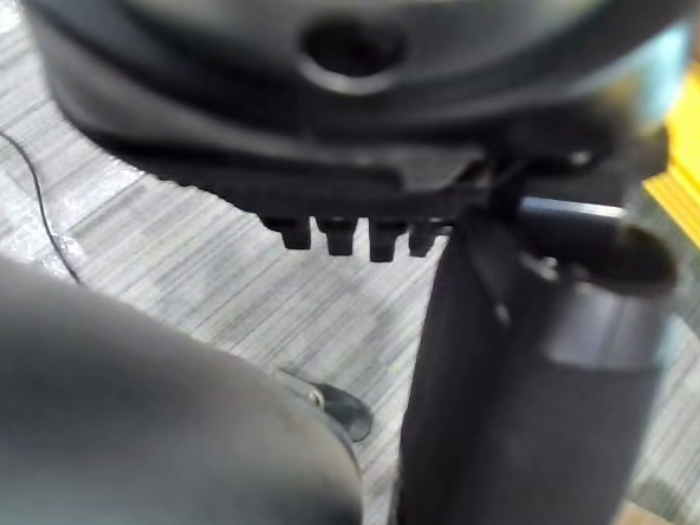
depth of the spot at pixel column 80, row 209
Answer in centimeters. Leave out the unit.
63.0
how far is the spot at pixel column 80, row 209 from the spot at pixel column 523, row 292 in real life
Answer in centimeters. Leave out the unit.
76.2
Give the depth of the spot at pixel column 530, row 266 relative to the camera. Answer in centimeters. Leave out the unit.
4.6
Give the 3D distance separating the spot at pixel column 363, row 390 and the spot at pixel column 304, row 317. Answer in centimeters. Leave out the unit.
16.5
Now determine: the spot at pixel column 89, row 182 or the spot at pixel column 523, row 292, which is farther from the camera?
spot at pixel column 89, row 182
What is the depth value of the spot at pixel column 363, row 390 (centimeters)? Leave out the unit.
60.3
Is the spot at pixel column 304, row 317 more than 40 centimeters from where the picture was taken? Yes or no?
yes
